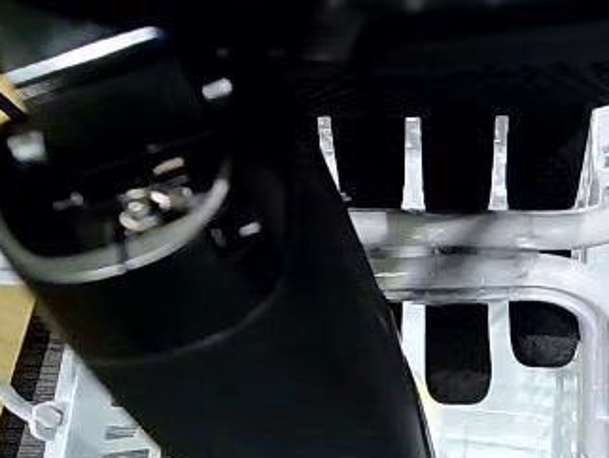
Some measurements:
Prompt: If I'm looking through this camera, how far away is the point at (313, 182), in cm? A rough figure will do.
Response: 6 centimeters

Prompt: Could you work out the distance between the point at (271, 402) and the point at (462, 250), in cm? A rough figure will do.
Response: 4 centimeters

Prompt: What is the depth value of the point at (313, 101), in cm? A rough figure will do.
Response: 7 centimeters

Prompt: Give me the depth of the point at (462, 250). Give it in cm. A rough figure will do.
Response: 9 centimeters

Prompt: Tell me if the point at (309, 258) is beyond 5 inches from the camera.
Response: no

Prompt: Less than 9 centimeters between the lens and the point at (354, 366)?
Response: yes

